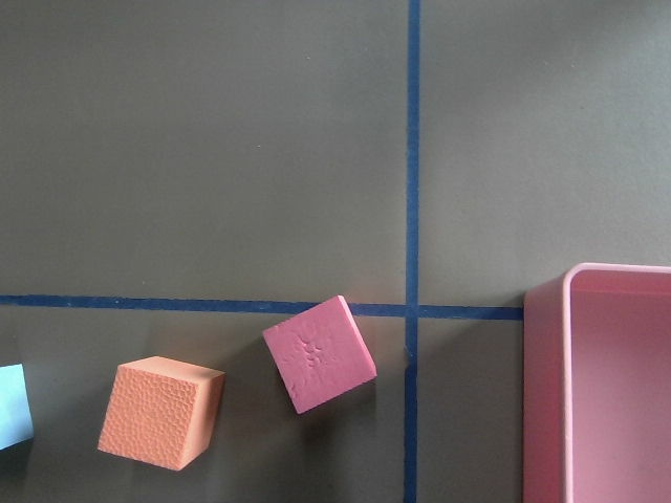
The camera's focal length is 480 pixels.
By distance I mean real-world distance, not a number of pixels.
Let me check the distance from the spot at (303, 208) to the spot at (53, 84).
25.4 centimetres
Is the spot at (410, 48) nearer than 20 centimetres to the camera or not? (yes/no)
no
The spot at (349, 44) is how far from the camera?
41.8 centimetres
